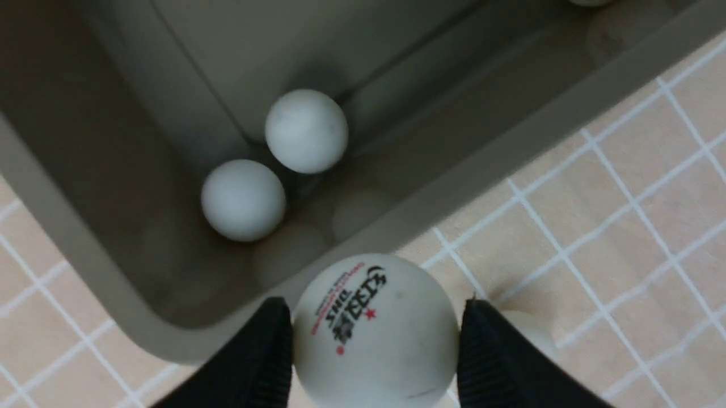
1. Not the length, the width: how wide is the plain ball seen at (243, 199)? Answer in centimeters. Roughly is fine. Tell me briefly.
It's about 4 centimeters across.
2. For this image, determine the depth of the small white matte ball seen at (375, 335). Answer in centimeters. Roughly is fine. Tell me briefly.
The small white matte ball seen at (375, 335) sits about 10 centimeters away.
